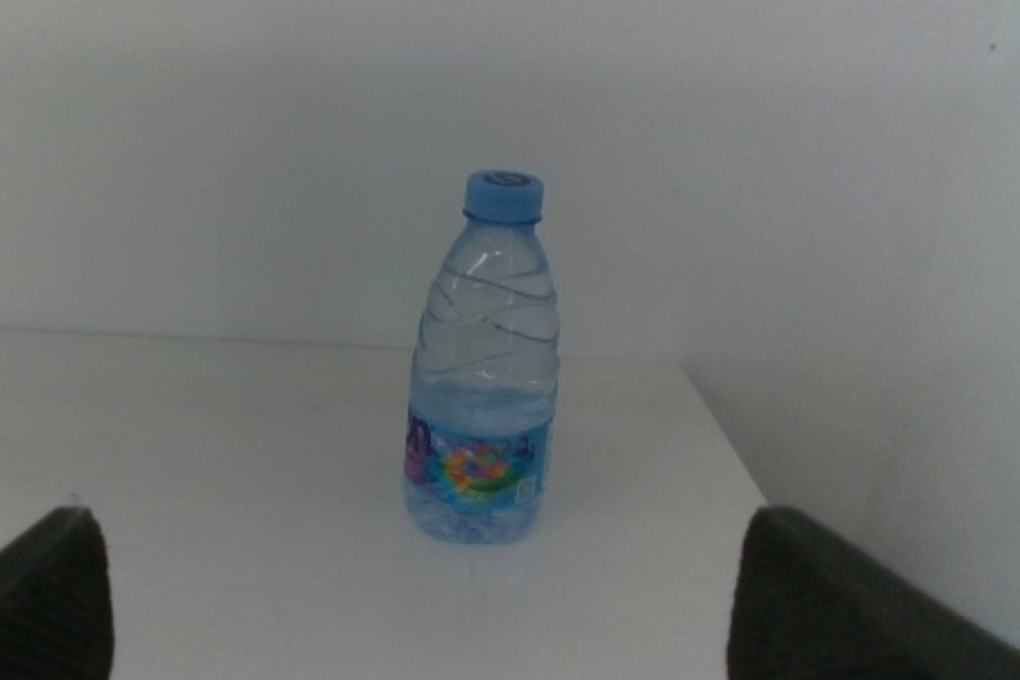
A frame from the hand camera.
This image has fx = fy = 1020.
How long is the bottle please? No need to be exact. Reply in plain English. Based on the photo, the length of the bottle is estimated at 167 millimetres.
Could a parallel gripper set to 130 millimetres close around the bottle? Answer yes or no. Yes
